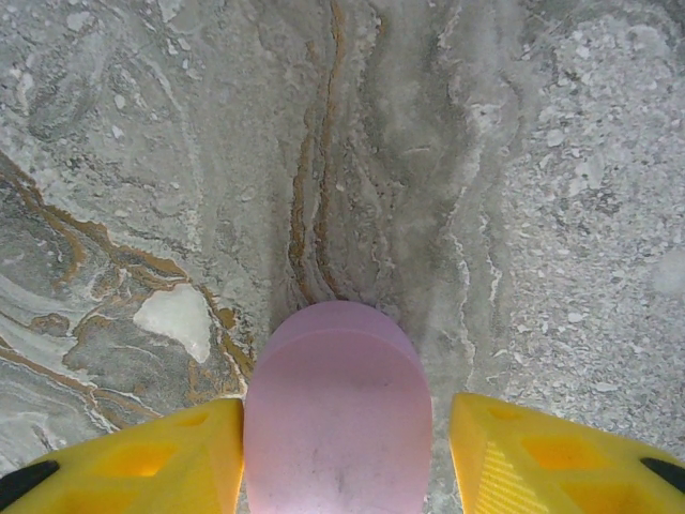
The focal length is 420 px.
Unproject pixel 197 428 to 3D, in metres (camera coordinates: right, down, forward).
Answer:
(-0.026, 0.031, 0.075)

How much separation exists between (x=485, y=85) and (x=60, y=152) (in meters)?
0.100

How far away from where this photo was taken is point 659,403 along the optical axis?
0.113m

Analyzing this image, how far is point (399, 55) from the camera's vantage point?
93mm

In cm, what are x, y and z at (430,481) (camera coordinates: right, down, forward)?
(2.5, 6.4, 11.9)

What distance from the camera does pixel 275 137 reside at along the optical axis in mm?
97

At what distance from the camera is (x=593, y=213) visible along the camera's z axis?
101 mm

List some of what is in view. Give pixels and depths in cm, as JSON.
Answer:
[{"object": "pink case", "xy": [337, 407], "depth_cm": 8.5}, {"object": "table", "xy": [536, 161], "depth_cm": 9.8}]

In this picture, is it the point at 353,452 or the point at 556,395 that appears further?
the point at 556,395

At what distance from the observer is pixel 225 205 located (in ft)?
0.331

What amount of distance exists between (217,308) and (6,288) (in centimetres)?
5.4

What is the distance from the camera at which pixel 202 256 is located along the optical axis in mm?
104

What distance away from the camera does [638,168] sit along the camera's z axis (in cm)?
9.9

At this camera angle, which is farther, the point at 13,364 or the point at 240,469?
the point at 13,364

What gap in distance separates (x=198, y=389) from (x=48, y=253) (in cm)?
5.1

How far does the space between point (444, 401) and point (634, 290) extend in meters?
0.056

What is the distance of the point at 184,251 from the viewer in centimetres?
10.4
